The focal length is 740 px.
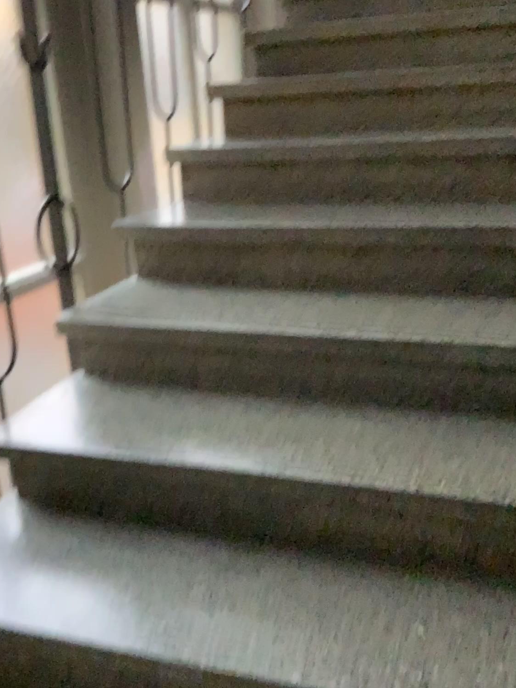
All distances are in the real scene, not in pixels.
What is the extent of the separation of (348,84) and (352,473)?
4.58 feet

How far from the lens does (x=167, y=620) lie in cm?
116

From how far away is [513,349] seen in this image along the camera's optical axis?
141 centimetres

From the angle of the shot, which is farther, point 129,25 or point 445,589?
point 129,25

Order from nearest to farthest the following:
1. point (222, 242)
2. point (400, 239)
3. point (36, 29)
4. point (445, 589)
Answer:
point (445, 589)
point (400, 239)
point (222, 242)
point (36, 29)

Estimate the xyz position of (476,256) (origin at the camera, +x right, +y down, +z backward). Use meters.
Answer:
(0.49, -0.20, -1.68)

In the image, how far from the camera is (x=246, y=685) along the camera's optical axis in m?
1.10

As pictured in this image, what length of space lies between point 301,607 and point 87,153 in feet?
5.84

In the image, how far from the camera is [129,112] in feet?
8.13

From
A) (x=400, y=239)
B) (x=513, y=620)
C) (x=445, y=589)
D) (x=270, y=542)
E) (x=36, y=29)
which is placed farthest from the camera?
(x=36, y=29)

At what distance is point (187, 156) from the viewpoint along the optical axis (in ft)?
7.07

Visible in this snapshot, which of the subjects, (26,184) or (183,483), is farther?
(26,184)

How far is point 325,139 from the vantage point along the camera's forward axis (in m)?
2.03

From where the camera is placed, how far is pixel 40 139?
8.14 feet

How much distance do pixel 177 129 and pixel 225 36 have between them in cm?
42

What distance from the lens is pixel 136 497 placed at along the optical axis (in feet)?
4.76

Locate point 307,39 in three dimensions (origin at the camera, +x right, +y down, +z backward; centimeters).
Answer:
(17, -102, -250)

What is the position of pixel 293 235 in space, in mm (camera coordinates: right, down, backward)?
(88, -263, -1801)

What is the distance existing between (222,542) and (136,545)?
16cm

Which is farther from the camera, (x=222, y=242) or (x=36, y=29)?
(x=36, y=29)

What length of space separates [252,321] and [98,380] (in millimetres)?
412

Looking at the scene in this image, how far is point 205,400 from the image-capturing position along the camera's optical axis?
158 cm

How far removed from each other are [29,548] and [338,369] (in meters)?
0.71
